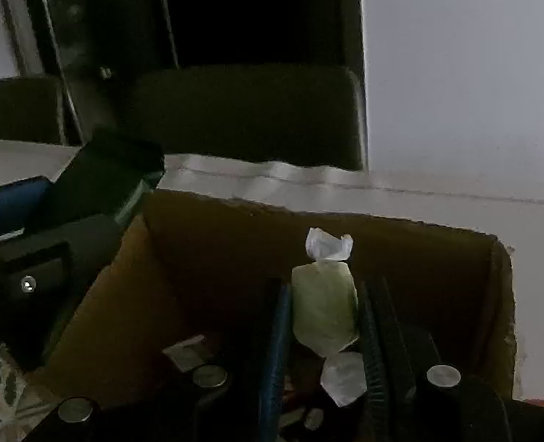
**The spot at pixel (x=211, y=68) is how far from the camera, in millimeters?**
637mm.

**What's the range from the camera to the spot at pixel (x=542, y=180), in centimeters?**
122.9cm.

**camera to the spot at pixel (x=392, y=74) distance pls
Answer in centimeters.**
119.7cm.

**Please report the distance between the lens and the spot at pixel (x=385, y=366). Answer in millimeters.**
87mm.

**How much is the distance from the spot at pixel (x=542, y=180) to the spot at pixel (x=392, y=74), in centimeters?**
59.0cm.

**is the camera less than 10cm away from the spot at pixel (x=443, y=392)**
Yes.

